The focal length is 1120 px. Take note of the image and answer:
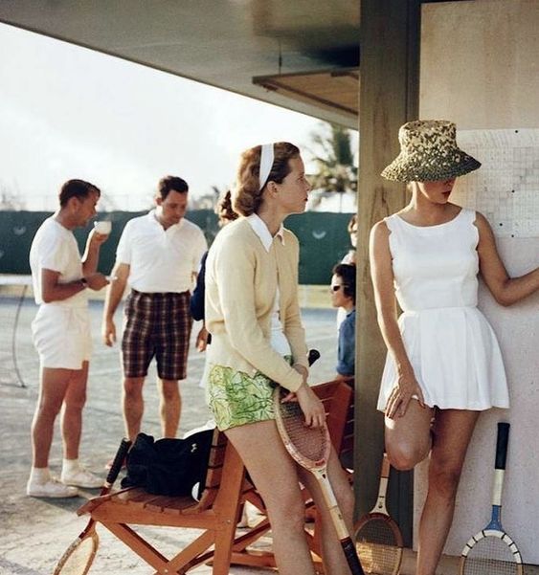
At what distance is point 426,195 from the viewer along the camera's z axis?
4.05 m

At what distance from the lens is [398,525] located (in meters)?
4.61

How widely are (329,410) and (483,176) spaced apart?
112 cm

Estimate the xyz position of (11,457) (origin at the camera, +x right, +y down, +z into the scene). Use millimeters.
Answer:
(-1579, 1045, 6848)

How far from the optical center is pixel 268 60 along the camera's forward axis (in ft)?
26.9

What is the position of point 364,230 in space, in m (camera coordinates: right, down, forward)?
(0.39, -0.24, 4.62)

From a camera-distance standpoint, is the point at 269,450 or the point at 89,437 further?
the point at 89,437

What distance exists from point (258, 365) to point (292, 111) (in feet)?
24.2

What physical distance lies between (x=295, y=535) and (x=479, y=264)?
4.13 feet

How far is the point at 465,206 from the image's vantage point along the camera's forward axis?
4.40 m

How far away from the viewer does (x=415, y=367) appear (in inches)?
160

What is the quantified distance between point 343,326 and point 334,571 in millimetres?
1719

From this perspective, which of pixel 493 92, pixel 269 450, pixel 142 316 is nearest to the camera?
pixel 269 450

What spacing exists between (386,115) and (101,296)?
2041 cm

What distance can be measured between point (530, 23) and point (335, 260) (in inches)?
623

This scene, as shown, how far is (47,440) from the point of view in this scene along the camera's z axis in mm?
5855

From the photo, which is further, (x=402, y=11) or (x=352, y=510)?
(x=402, y=11)

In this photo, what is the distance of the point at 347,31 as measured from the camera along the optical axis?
279 inches

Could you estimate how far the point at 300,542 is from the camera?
3664 millimetres

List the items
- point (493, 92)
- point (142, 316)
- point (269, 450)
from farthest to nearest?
1. point (142, 316)
2. point (493, 92)
3. point (269, 450)

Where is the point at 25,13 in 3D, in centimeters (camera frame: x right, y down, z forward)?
(-139, -156, 635)

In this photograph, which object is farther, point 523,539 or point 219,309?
point 523,539

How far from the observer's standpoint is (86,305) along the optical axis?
237 inches
